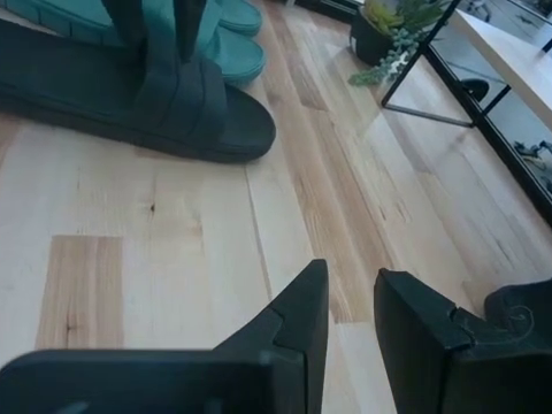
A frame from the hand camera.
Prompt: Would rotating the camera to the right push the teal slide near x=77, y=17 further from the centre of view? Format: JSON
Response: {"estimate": "yes"}

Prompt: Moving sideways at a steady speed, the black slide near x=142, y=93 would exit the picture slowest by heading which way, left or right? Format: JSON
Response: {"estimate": "right"}

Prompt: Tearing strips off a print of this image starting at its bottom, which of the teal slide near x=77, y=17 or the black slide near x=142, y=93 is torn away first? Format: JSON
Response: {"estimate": "the black slide"}

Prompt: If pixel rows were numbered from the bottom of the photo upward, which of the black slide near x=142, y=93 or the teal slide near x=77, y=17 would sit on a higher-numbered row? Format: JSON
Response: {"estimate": "the teal slide"}

